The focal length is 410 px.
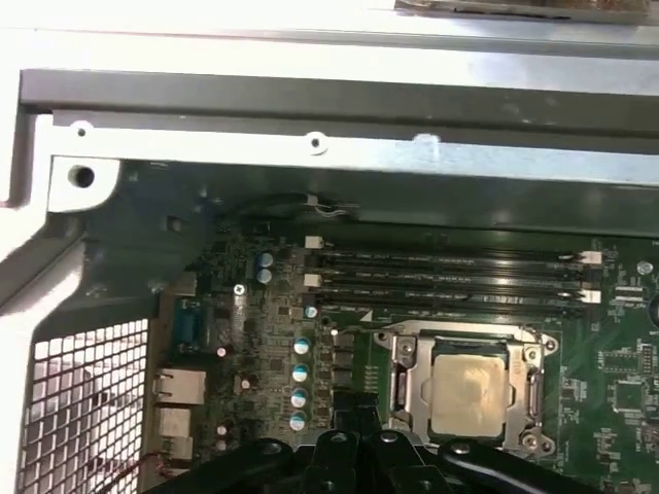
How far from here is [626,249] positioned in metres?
0.23

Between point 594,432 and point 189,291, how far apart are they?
23.3cm

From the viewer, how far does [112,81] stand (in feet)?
0.28

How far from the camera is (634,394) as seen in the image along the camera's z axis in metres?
0.23

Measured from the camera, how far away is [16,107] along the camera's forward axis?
0.284 feet

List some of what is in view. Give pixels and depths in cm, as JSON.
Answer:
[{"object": "cpu cover", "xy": [412, 386], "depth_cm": 22.1}, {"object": "dull silver cpu", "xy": [469, 395], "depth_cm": 21.9}]

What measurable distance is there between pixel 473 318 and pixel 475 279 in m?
0.02

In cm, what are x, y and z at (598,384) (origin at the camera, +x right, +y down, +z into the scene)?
(15.2, 7.4, 22.6)

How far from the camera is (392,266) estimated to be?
230 mm

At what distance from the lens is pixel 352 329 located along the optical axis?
0.23 meters

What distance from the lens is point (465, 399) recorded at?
219 millimetres

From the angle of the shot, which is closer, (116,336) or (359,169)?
(359,169)

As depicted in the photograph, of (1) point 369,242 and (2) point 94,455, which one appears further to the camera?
(1) point 369,242

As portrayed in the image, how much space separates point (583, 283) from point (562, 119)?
16.5 cm

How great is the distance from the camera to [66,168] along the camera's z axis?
0.09 meters

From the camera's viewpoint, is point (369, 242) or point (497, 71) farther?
point (497, 71)

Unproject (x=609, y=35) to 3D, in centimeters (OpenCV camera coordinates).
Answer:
(18.2, -14.0, 26.1)

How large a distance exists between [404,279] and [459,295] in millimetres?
32
